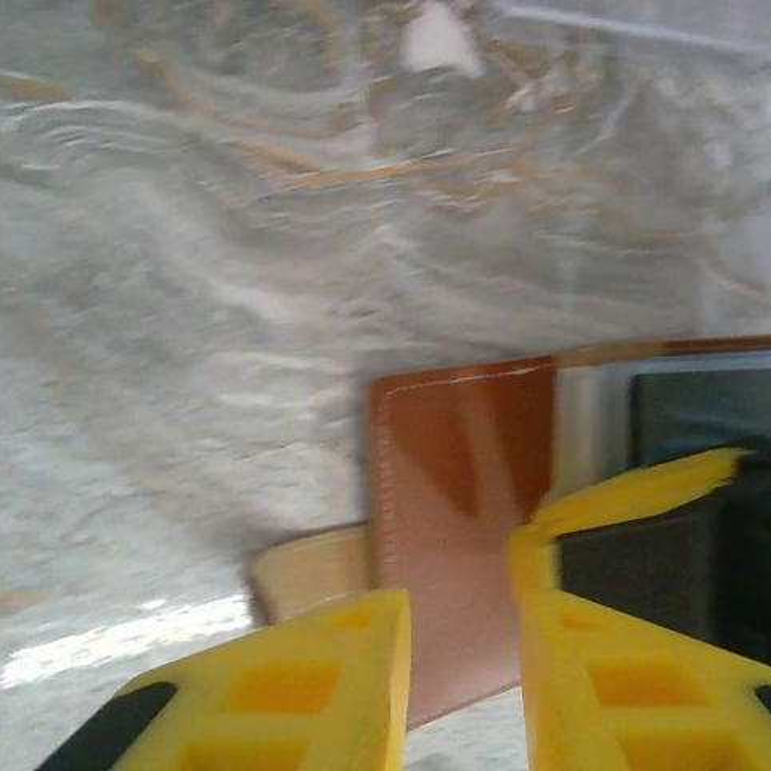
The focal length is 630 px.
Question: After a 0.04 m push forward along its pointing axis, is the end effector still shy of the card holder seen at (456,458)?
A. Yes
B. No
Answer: A

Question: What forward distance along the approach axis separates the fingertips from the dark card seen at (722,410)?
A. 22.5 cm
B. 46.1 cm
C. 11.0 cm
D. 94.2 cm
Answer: C

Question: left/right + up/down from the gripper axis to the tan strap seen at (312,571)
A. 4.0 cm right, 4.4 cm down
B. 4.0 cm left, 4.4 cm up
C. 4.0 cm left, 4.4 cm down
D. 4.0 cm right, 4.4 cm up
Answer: C

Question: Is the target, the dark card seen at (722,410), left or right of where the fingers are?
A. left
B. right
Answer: B

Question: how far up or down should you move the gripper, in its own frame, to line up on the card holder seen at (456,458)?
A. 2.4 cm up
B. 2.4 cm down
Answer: B

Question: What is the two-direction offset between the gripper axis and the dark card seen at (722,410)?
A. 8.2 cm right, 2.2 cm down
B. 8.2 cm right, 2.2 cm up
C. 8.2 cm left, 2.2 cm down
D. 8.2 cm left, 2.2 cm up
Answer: A

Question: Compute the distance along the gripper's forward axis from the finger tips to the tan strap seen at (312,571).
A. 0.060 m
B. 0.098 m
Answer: A

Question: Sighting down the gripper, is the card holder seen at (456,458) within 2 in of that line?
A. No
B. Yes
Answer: B

